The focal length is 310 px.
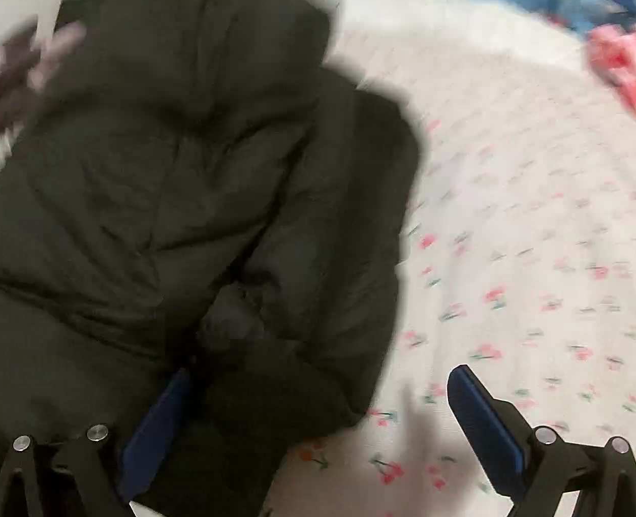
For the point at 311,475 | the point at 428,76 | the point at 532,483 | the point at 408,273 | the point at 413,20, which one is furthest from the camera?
the point at 413,20

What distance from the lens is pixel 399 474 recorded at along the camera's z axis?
124 millimetres

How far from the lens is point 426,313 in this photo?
172 millimetres

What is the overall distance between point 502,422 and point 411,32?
709 mm

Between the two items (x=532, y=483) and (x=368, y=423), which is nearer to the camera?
(x=532, y=483)

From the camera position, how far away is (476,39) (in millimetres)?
478

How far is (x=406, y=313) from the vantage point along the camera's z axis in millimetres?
175

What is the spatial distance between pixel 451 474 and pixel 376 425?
51 mm

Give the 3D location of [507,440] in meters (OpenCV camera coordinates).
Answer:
(0.050, 0.047, 0.059)

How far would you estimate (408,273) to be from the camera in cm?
18.9

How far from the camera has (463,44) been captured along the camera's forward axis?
18.64 inches

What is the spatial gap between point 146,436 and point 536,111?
51.8 cm

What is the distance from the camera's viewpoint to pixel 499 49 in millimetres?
461

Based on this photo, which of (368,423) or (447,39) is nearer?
(368,423)

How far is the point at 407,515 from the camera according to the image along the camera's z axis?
0.109 metres

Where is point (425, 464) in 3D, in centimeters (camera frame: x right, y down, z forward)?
(5.6, 10.4, 12.5)

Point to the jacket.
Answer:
(156, 213)

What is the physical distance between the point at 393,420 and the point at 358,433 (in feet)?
0.064
